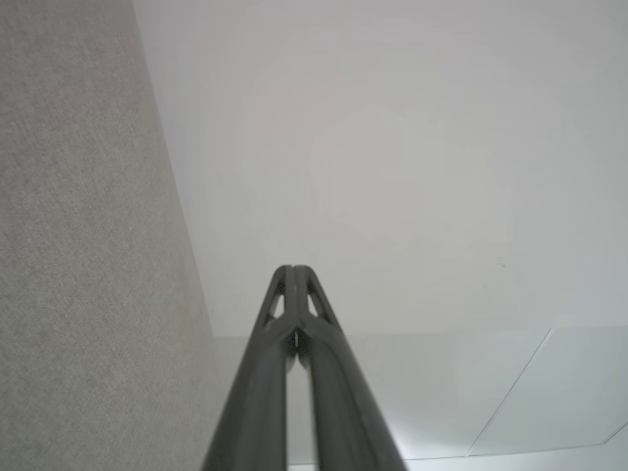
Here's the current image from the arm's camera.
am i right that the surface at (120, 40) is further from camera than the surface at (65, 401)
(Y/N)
Y.

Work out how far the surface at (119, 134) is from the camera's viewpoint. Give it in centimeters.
25.4

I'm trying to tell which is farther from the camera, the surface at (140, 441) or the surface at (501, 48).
surface at (501, 48)

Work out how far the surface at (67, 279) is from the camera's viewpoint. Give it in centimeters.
19.2

